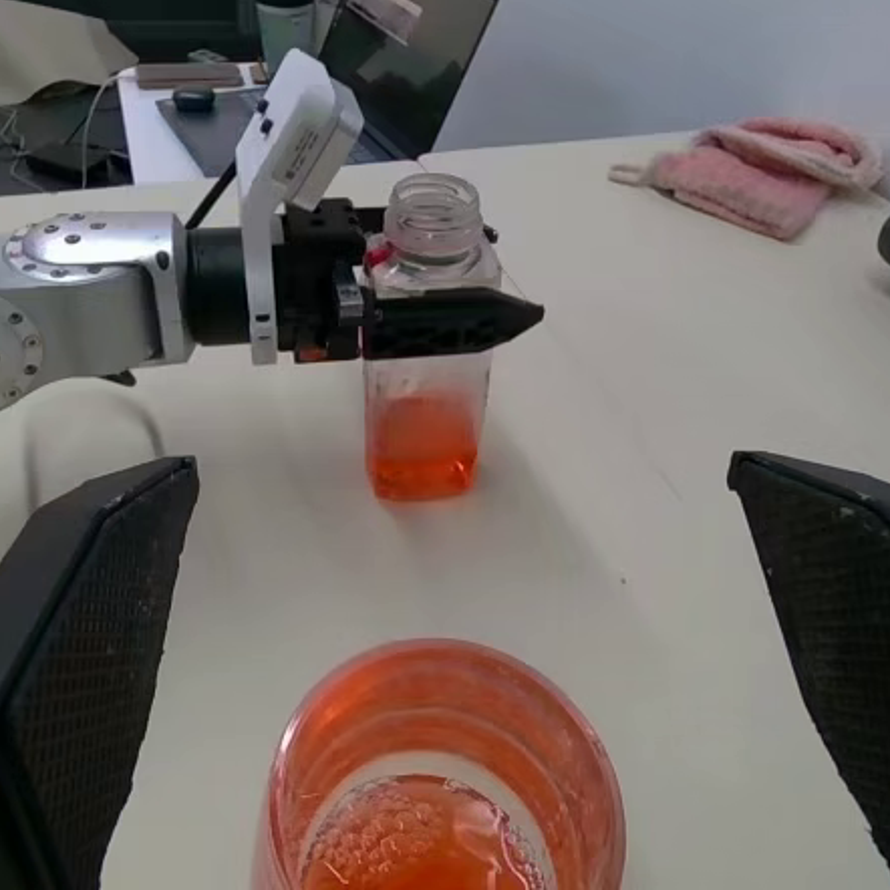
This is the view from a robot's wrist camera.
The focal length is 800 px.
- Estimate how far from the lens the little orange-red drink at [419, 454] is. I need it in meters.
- 0.370 m
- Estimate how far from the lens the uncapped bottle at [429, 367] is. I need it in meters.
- 0.333 m
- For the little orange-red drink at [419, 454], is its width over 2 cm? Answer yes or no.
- Yes
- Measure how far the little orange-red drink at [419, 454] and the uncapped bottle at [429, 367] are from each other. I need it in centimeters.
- 5.3 cm
